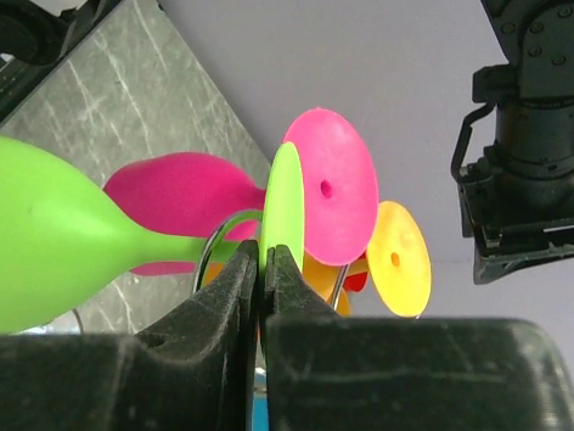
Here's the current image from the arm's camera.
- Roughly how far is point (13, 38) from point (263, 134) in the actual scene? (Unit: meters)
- approx. 0.496m
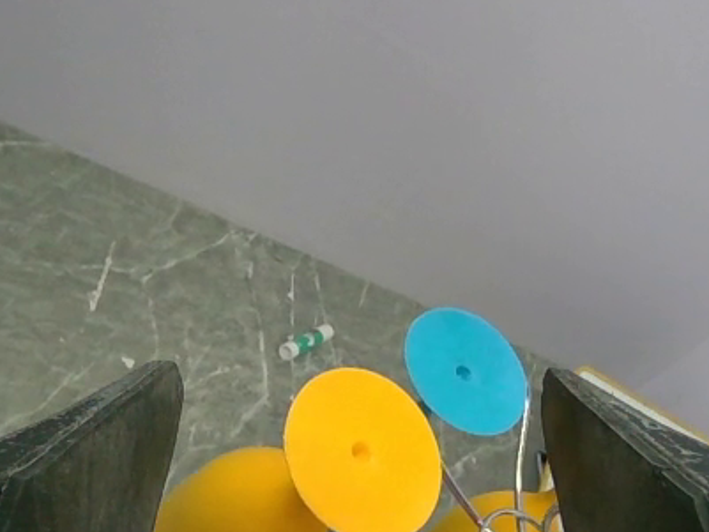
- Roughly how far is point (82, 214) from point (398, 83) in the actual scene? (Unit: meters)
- approx. 0.375m
